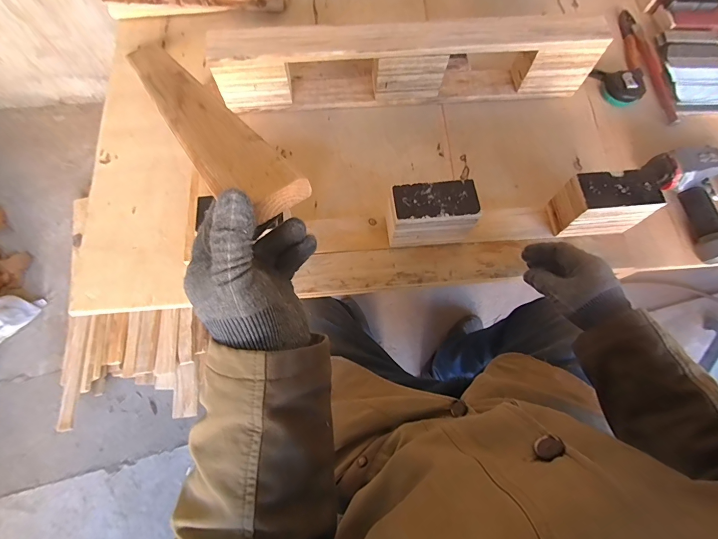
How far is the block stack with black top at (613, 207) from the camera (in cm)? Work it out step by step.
Opposite edges: (546, 209), (666, 200)
Physical span ≈ 18.7 cm
Apparent span = √((666 - 546)² + (209 - 200)²) = 120 px
Focal length ≈ 360 px
Depth = focal length · physical span / apparent span = 360 · 18.7 / 120 = 56.1 cm
